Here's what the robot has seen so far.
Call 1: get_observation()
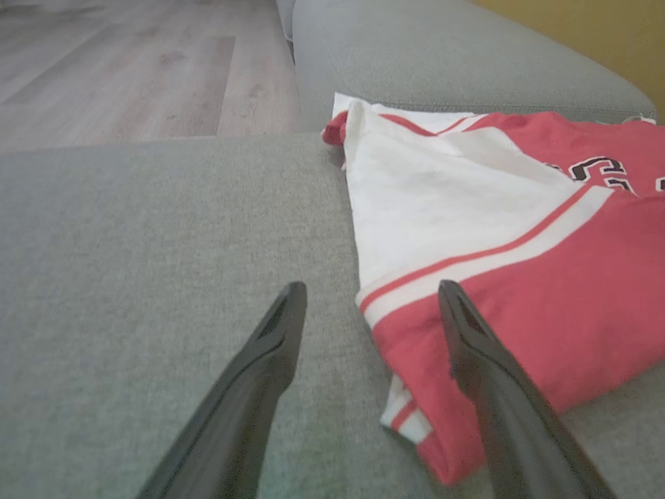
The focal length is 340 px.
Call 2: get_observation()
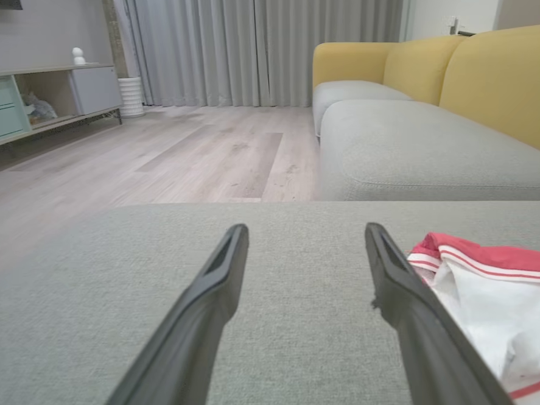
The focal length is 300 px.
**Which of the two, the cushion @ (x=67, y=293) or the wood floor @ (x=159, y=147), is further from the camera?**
The wood floor.

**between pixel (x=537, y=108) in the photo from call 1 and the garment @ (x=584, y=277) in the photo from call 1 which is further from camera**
Pixel (x=537, y=108) in the photo from call 1.

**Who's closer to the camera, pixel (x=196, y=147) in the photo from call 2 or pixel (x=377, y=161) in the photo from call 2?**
Pixel (x=377, y=161) in the photo from call 2.

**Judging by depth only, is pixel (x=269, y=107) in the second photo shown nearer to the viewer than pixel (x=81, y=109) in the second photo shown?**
No.

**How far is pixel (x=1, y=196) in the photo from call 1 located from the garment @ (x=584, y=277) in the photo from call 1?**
Around 30.1 cm.

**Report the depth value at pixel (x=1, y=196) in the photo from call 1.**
Around 20.4 cm.

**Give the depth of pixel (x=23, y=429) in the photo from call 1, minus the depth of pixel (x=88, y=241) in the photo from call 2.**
-25.5 cm.

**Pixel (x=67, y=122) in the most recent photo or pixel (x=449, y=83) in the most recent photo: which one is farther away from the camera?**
Pixel (x=67, y=122) in the most recent photo.

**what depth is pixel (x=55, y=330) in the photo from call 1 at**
Around 13.0 cm.

